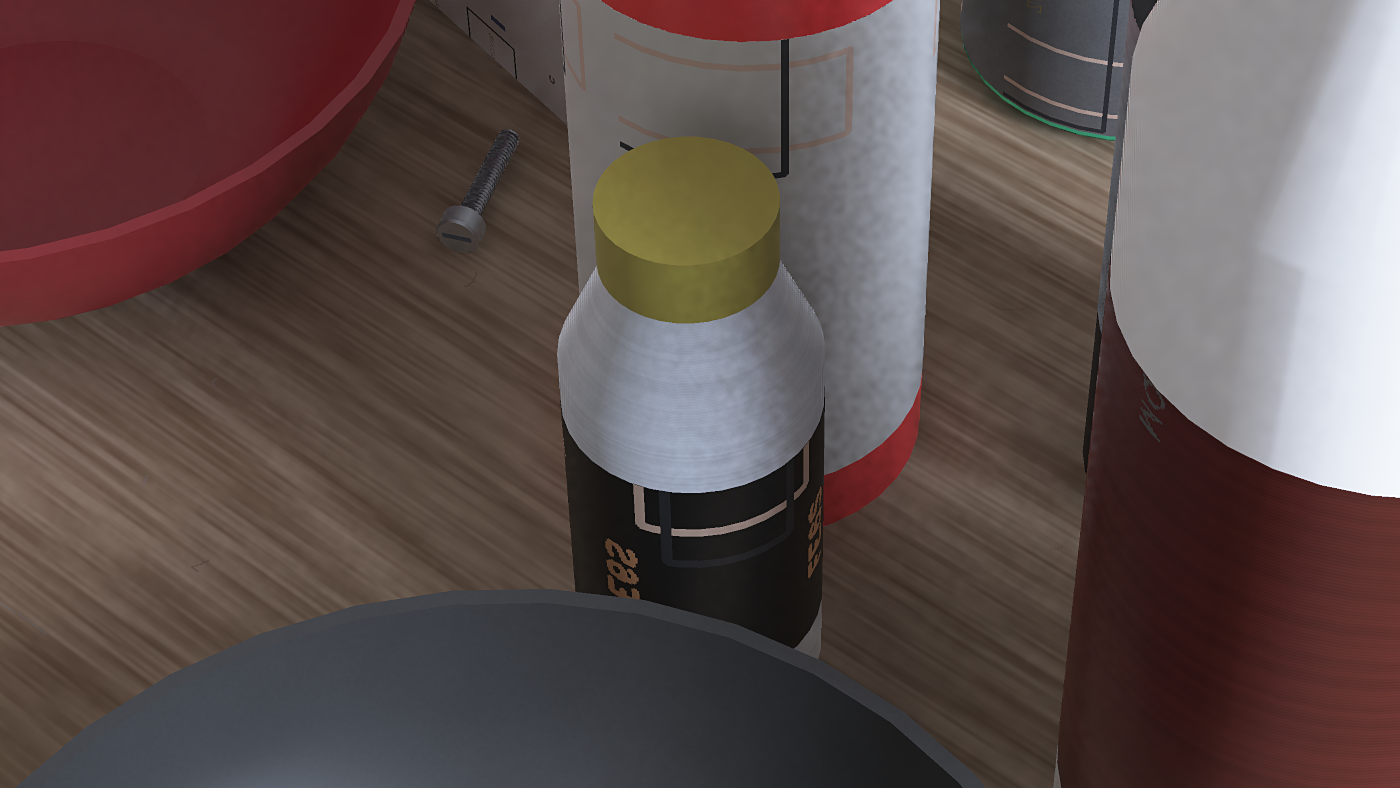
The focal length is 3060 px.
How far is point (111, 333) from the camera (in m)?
0.628
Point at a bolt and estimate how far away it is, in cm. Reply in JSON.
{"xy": [466, 217], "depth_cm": 63.6}
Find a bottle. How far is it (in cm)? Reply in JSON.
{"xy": [696, 397], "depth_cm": 49.5}
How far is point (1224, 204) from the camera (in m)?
0.375
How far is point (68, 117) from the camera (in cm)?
66.8
